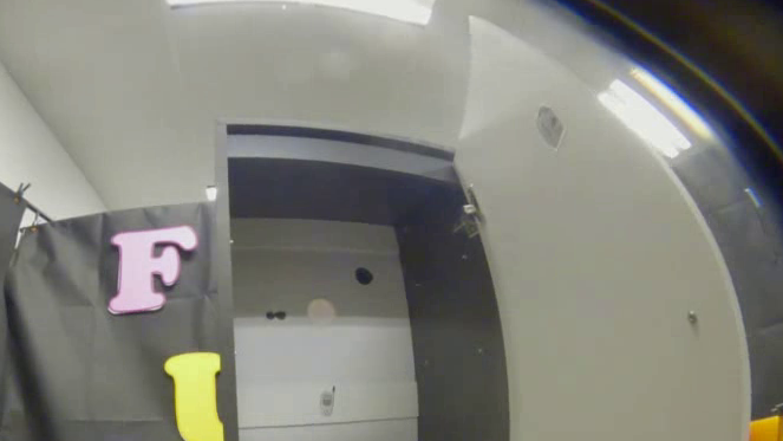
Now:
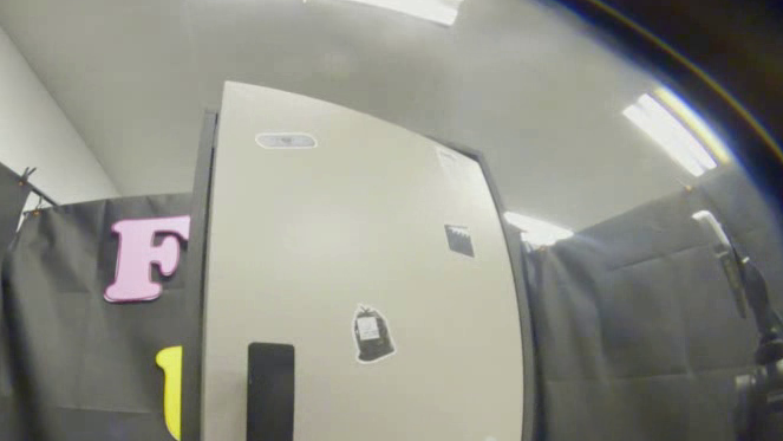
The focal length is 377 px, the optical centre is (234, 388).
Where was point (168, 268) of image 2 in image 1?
[169, 279]
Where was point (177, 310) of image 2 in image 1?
[181, 319]
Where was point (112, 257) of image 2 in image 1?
[114, 269]
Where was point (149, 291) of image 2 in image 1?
[153, 301]
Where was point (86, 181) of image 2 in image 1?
[78, 198]
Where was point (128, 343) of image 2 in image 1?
[135, 354]
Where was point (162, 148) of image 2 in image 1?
[151, 163]
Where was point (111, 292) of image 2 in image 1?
[115, 304]
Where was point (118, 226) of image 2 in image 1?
[117, 238]
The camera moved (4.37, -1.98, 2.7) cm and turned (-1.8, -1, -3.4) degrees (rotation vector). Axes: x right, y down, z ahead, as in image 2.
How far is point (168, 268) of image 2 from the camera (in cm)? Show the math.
Match in image 1: (169, 279)
Lens distortion: too large to triangulate
Estimated depth ≈ 109.2 cm
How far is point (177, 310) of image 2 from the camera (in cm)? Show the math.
Match in image 1: (181, 319)
Lens distortion: too large to triangulate
Estimated depth ≈ 106.8 cm
